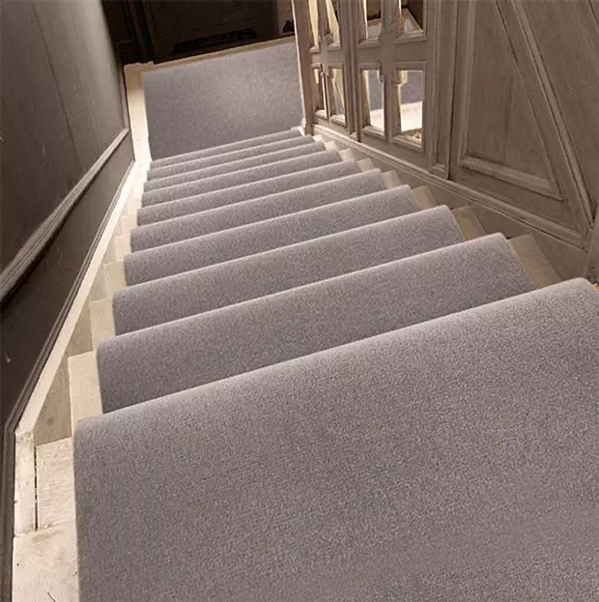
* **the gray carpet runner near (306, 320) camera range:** 4.6 ft.
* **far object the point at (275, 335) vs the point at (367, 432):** The point at (275, 335).
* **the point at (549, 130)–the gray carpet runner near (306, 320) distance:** 2.1 ft.
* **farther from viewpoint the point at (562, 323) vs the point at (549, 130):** The point at (549, 130).
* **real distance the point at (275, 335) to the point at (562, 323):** 1.5 ft.
